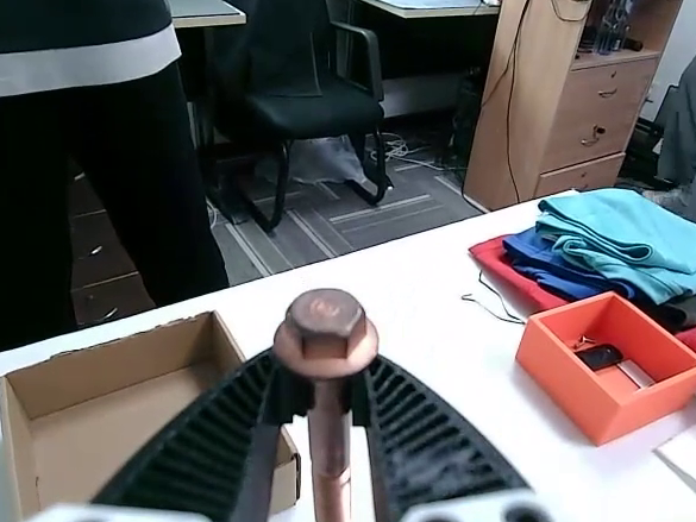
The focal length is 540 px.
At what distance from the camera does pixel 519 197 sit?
72.81 inches

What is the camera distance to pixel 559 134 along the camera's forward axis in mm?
1720

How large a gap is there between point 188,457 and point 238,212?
1.73 meters

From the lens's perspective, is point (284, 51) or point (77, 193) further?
point (284, 51)

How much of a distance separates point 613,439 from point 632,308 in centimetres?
11.7

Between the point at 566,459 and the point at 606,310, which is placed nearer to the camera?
the point at 566,459

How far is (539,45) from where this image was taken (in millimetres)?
1623

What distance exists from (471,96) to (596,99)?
0.49 meters

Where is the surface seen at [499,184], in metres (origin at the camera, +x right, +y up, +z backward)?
(0.535, 0.270, -1.902)

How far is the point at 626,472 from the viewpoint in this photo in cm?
38.7

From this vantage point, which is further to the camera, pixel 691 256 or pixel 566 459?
pixel 691 256

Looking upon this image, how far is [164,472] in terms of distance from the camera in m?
0.09

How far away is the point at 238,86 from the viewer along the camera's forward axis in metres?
1.64

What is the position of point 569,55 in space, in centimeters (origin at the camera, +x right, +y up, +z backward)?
(63.7, 59.2, -155.2)

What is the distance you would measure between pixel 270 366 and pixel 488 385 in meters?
0.37

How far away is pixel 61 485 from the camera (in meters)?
0.35

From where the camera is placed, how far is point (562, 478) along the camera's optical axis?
381 millimetres

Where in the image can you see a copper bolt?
[326,419]
